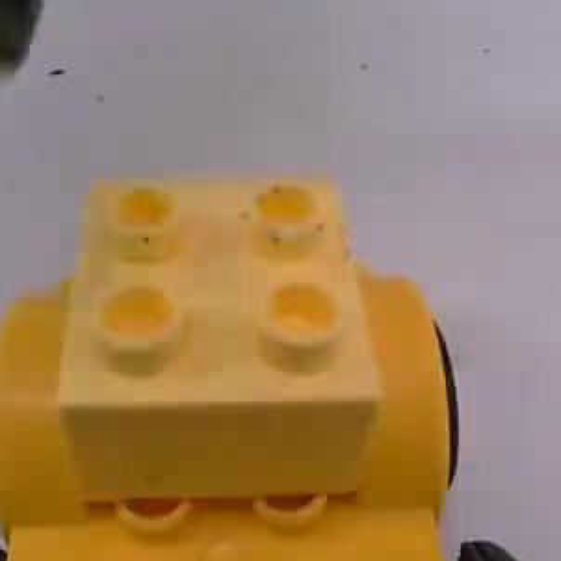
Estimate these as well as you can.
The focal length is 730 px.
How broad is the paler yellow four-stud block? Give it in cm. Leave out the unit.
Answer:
3.3
